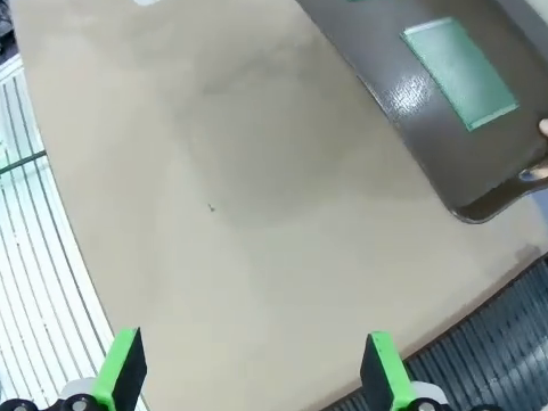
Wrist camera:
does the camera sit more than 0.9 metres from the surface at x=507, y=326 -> no
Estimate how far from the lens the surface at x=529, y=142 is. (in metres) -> 0.346 metres
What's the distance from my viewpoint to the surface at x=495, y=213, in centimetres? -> 30.0 centimetres
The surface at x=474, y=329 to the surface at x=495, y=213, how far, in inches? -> 8.7 inches
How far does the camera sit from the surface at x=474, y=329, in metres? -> 0.449 metres
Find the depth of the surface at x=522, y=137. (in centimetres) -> 34.7 centimetres
